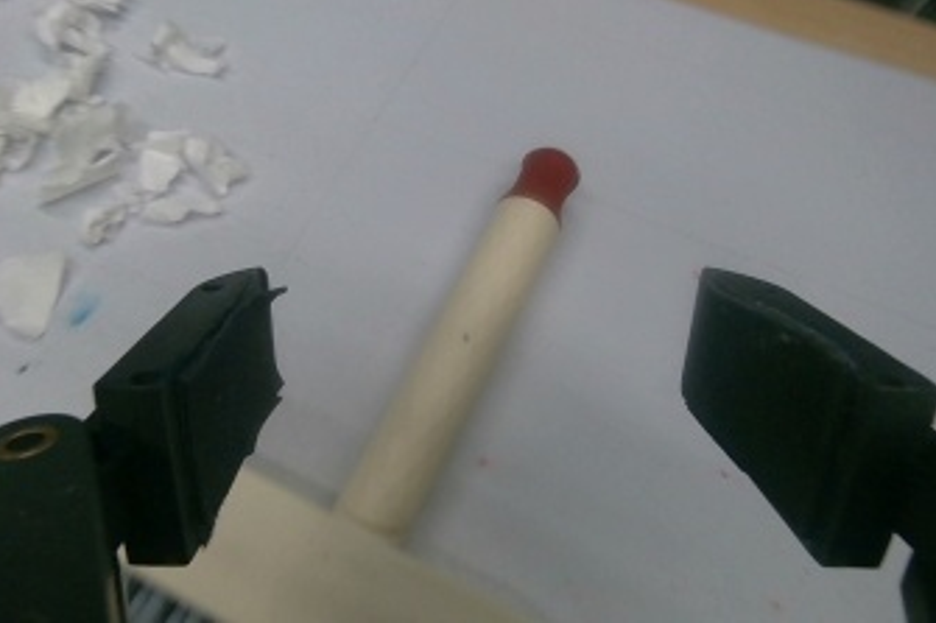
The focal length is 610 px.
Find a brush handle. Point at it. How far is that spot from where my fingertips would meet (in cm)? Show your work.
Where the fingertips would meet: at (479, 334), depth ≈ 11.2 cm
Brush handle: at (470, 331), depth ≈ 19.3 cm
Forward = object depth - fingertip depth = 19.3 - 11.2 = 8.1 cm
Right of the fingertips ≈ 0.4 cm
Down from the fingertips ≈ 0.5 cm
Distance = sqrt(forward^2 + right^2 + down^2) = sqrt(8.1^2 + 0.4^2 + 0.5^2) = 8.1 cm
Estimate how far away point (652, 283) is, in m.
0.216
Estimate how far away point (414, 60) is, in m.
0.264
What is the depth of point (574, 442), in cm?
18.2
